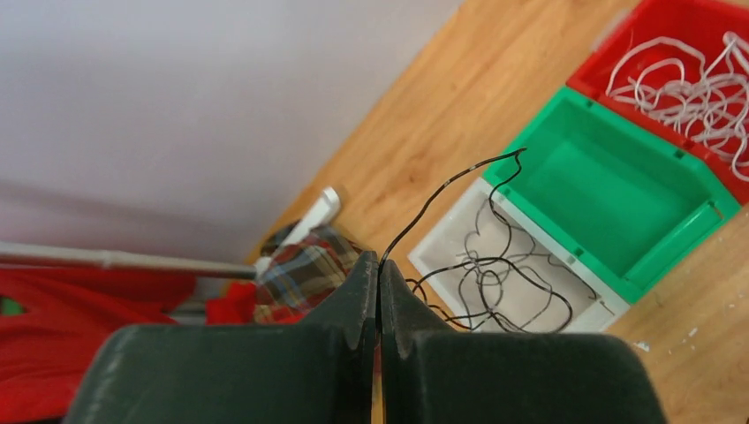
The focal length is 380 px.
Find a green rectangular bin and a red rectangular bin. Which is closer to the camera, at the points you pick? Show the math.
Green rectangular bin: pixel (623, 196), depth: about 39.4 cm
Red rectangular bin: pixel (692, 21), depth: about 34.4 cm
Compare the depths: 34.4 < 39.4
Closer to the camera: red rectangular bin
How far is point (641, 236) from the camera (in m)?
0.38
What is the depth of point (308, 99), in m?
0.55
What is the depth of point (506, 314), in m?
0.43
